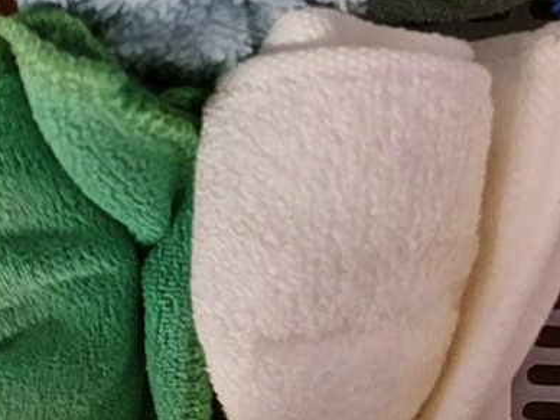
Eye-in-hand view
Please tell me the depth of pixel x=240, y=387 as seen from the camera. Approximately 6.6 cm.
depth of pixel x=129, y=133 Approximately 6.4 cm.
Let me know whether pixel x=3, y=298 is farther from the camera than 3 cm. Yes.
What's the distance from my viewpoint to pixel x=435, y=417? Approximately 6.7 cm.
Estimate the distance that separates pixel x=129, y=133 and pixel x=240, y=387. Approximately 3.8 cm.
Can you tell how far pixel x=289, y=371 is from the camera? Approximately 6.4 cm.
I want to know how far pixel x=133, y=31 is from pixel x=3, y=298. Approximately 5.1 cm.
